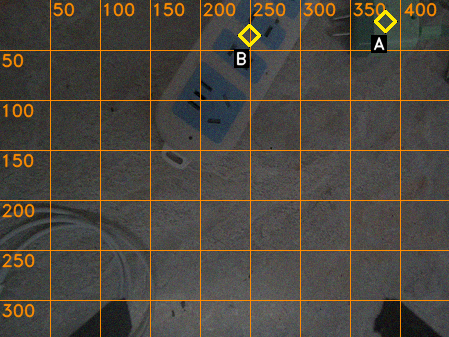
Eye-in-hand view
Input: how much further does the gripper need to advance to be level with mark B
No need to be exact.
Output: 12 cm
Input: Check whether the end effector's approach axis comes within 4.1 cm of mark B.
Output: no
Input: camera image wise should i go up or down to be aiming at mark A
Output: up
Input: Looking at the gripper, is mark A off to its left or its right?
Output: right
